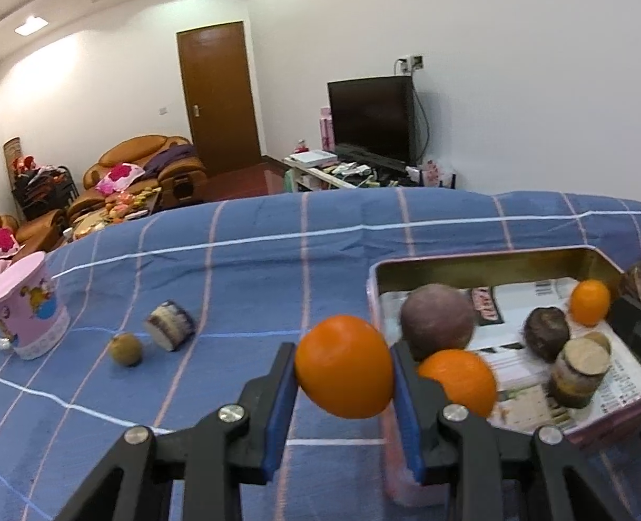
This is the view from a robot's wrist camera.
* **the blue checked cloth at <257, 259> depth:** 0.279 meters
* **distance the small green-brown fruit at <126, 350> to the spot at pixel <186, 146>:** 3.520 meters
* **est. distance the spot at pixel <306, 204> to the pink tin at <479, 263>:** 0.160 meters
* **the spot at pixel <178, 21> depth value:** 2.993 meters
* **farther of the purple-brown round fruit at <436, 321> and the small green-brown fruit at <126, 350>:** the small green-brown fruit
